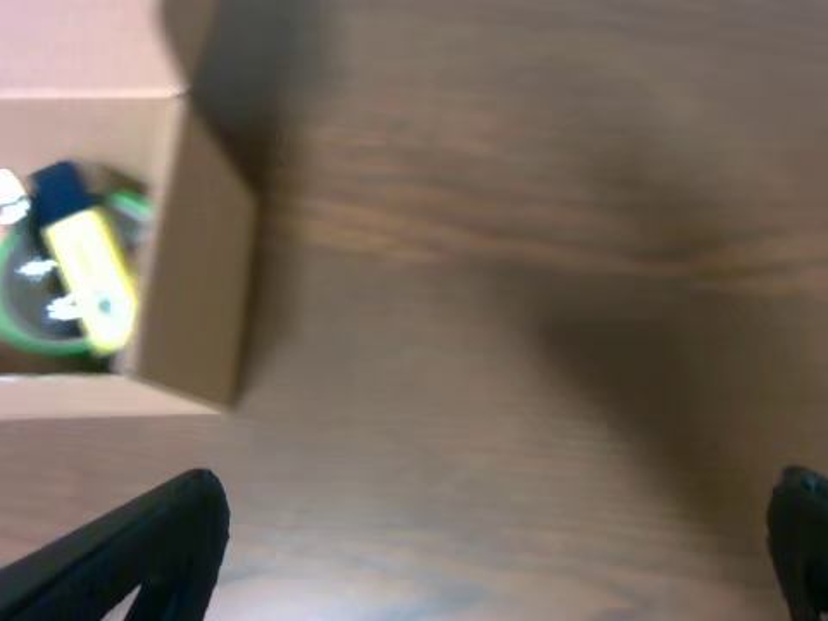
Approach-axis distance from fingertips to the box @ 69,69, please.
about 20.5cm
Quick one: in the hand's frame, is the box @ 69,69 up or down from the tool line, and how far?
up: 6.5cm
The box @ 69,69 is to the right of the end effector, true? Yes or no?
no
